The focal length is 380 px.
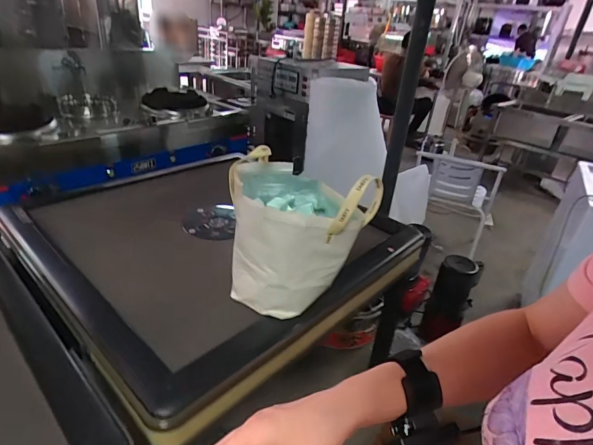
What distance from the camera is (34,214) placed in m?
1.147

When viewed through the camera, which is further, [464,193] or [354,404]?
[464,193]

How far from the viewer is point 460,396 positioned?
1.199 feet

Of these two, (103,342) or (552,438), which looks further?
(103,342)

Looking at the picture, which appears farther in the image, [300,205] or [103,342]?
[300,205]

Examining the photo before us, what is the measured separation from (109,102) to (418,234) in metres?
1.793

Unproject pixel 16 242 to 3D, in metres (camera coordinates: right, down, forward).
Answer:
(-0.760, 0.055, 1.029)

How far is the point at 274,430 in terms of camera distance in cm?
31.4

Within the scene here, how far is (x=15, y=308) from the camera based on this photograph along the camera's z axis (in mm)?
797

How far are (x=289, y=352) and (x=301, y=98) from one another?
1.763m

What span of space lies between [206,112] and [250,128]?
2.110 ft

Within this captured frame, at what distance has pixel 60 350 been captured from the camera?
2.416 feet

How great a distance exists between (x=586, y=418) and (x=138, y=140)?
212.7 centimetres

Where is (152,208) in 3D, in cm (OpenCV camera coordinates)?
(-47.3, -4.7, 124.9)

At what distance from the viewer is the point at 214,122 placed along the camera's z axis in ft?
7.408

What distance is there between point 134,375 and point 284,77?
2.024 metres

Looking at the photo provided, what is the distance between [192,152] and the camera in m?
2.315

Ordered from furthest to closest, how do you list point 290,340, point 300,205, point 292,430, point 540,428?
point 300,205, point 290,340, point 292,430, point 540,428

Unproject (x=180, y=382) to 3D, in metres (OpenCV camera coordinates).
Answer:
(-0.210, 0.288, 0.685)

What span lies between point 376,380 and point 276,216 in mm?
462

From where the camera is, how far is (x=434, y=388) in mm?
347

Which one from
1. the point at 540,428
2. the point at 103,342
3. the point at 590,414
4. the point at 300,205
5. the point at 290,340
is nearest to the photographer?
the point at 590,414

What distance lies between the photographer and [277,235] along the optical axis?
771 mm
